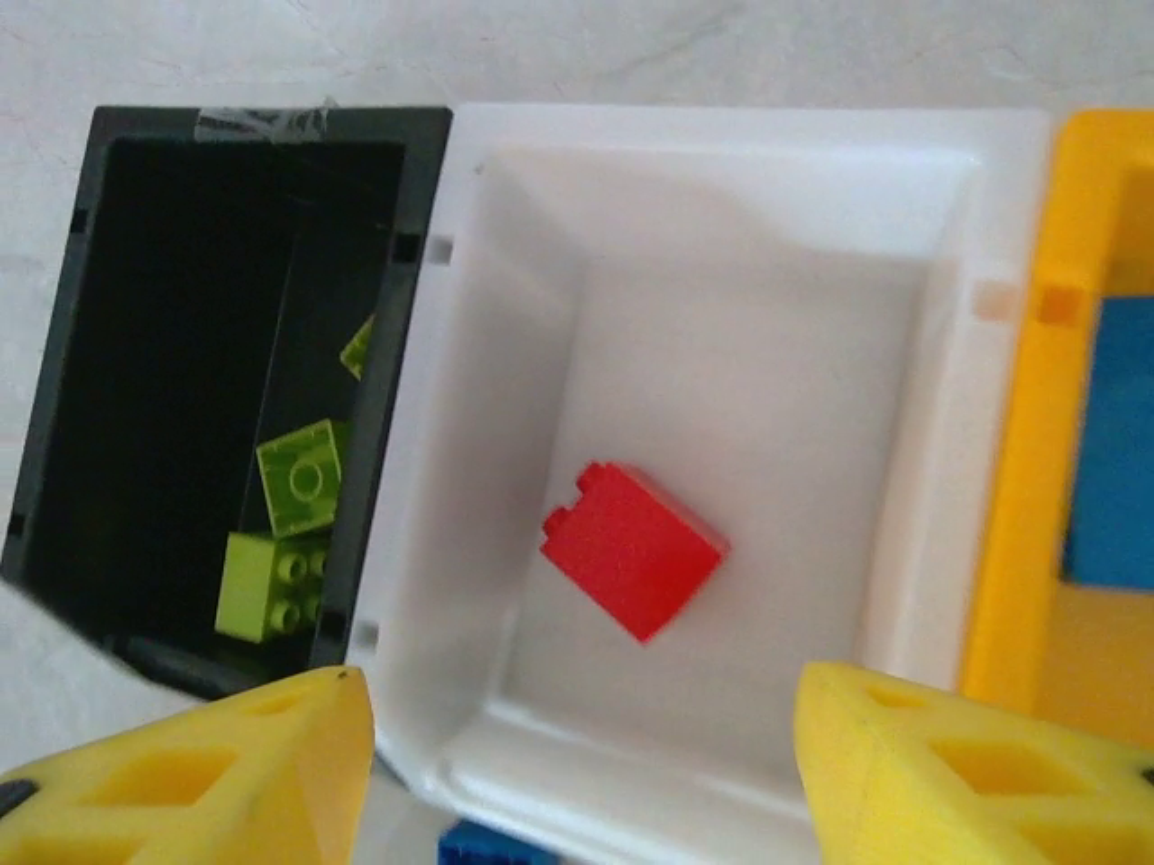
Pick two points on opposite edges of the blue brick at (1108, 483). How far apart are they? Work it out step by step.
Actual size ≈ 6.2 cm
Edge pixels: (1108, 300), (1108, 586)
Size in pixels = 586 - 300 = 286 px
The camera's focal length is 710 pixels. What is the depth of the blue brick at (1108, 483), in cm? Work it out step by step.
Depth = focal length * actual size / size in pixels = 710 * 6.2 / 286 = 15.4 cm
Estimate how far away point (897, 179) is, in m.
0.139
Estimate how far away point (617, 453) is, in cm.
22.3
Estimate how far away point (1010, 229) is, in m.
0.123
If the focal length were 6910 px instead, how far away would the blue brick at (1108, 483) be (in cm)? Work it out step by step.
Depth = focal length * actual size / size in pixels = 6910 * 6.2 / 286 = 149.8 cm
